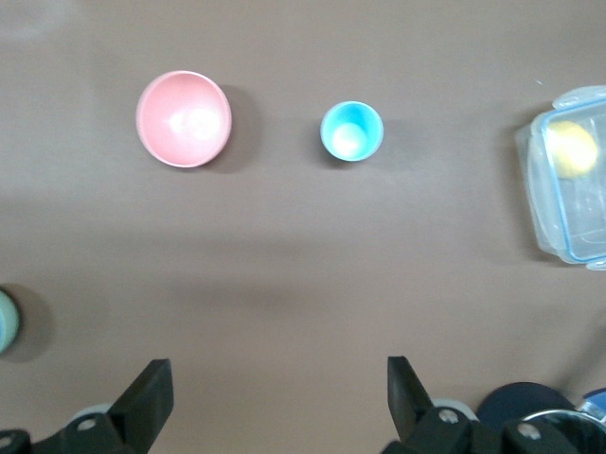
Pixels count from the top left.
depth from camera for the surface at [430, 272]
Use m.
0.56
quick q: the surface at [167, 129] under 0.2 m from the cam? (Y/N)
N.
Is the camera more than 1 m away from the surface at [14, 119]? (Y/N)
N.
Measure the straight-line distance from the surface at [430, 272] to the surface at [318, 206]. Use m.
0.20
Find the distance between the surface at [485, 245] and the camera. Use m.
0.55
